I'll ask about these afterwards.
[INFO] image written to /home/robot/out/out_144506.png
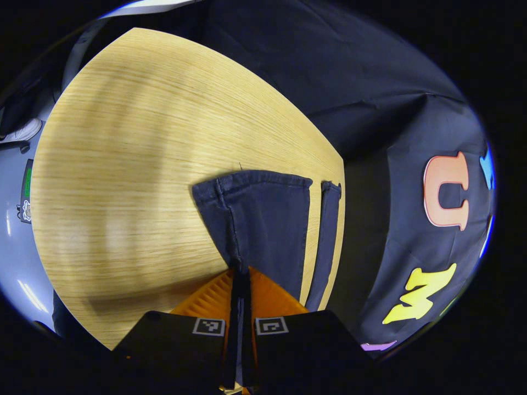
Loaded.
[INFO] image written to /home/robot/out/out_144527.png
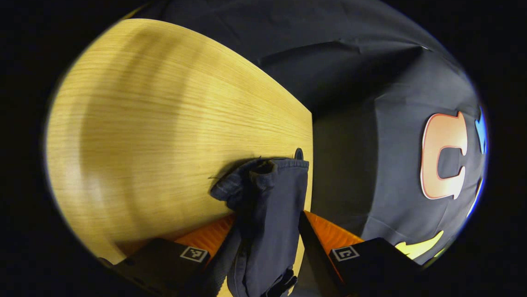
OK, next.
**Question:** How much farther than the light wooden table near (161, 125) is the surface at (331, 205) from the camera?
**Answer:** 269 millimeters.

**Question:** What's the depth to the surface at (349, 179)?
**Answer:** 333 millimeters.

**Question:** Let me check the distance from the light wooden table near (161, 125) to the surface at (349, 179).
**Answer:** 400 millimeters.

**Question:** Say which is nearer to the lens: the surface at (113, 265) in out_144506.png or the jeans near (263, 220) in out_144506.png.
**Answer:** The surface at (113, 265) in out_144506.png.

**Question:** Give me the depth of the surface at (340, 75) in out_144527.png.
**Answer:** 332 millimeters.

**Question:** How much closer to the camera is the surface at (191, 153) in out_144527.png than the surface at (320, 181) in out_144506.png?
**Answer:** 238 millimeters.

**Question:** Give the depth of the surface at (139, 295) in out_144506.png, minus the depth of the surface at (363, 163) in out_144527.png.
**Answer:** -236 millimeters.

